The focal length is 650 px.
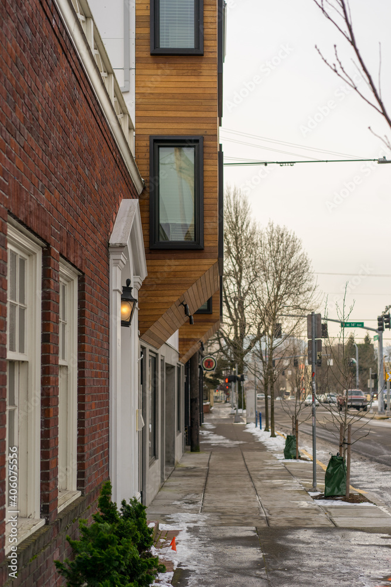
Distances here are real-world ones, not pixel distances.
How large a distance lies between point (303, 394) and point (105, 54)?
1504cm

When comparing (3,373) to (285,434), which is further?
(285,434)

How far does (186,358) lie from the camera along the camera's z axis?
19.0 meters

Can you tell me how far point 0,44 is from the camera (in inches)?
138

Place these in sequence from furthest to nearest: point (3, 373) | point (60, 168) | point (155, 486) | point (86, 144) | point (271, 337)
point (271, 337) > point (155, 486) > point (86, 144) > point (60, 168) > point (3, 373)

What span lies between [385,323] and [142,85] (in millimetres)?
33388

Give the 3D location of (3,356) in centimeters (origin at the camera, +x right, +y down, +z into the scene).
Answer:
(-101, 33, 346)

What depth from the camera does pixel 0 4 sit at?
3.50 m

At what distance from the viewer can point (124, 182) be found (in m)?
8.21

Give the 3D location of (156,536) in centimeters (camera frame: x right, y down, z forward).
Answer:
(-49, 307, 828)

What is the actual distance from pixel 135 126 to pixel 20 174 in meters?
6.43

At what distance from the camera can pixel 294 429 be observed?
18.8m

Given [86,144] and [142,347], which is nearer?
[86,144]

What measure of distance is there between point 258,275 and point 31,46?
92.3ft

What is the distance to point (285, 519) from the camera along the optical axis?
9.40m

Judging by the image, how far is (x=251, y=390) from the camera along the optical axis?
37.3 m

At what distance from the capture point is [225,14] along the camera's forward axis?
41.4 ft

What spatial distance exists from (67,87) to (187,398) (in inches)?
748

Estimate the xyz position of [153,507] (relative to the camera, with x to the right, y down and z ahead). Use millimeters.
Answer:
(-676, 3470, 10617)

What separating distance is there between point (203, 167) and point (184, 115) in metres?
0.86

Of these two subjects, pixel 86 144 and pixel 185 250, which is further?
pixel 185 250

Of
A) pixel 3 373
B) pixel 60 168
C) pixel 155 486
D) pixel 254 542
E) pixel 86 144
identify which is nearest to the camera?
pixel 3 373

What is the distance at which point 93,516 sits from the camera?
4.39m
